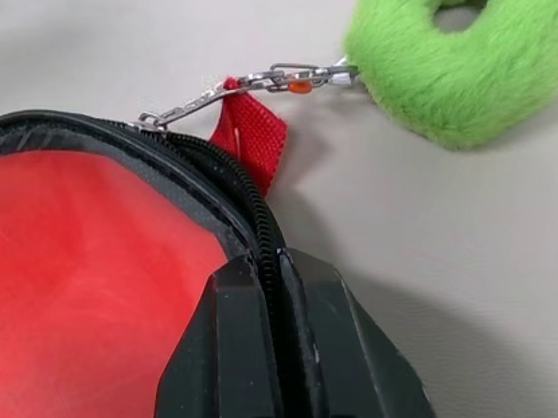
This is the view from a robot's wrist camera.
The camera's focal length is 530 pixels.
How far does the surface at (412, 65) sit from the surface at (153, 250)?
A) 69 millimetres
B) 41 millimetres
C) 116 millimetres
A
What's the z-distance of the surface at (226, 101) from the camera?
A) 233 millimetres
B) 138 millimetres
B
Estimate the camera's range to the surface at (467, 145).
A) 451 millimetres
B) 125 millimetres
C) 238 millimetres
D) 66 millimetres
B
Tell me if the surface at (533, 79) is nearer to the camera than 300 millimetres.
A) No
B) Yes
B
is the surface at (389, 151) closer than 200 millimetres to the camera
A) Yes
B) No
A
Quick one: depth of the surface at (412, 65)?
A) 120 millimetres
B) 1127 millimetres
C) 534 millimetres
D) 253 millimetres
A
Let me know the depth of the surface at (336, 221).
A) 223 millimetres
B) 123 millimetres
B
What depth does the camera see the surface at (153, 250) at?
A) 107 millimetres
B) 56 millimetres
A
